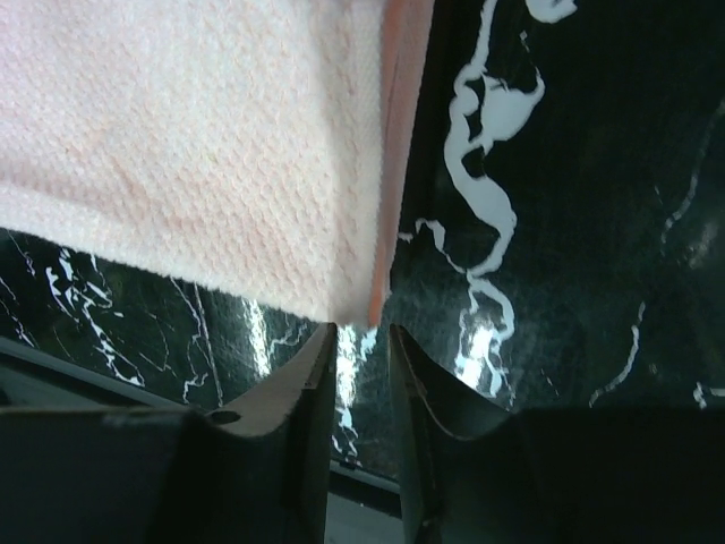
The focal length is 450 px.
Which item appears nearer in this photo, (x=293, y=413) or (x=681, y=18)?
(x=293, y=413)

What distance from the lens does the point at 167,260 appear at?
0.167 metres

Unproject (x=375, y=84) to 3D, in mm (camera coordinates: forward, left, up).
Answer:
(114, -2, 50)

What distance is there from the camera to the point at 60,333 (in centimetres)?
28.4

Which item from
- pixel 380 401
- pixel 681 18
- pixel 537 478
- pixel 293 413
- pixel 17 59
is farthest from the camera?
pixel 380 401

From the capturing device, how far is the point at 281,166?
0.140 m

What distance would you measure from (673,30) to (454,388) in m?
0.094

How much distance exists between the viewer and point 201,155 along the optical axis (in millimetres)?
149

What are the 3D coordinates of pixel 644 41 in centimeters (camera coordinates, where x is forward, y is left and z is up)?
(10.2, -6.5, 5.5)

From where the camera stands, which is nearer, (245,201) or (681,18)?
(681,18)

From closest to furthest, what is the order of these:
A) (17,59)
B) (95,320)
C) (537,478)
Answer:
1. (537,478)
2. (17,59)
3. (95,320)

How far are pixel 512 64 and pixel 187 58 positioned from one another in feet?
0.313

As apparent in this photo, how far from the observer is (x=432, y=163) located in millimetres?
136

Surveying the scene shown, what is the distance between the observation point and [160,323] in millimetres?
237

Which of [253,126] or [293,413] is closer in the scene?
[293,413]

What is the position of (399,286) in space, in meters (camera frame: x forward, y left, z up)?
(0.167, -0.012, -0.003)

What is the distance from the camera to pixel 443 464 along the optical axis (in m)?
0.061

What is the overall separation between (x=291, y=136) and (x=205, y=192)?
0.133 feet

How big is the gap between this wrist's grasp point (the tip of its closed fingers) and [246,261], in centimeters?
4.8

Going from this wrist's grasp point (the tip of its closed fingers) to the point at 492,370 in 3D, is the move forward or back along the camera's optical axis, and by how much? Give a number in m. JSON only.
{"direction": "forward", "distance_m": 0.026}

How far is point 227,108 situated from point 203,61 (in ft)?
0.047

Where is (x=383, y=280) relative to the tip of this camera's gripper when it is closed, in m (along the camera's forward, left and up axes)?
(-0.004, -0.007, 0.018)

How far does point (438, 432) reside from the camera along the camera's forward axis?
64mm

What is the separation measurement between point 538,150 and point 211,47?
0.099 metres

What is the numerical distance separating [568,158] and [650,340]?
7.0cm

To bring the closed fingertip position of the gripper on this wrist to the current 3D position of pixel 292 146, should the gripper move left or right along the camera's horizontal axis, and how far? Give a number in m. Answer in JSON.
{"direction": "left", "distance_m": 0.021}

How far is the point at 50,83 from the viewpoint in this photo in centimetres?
15.7
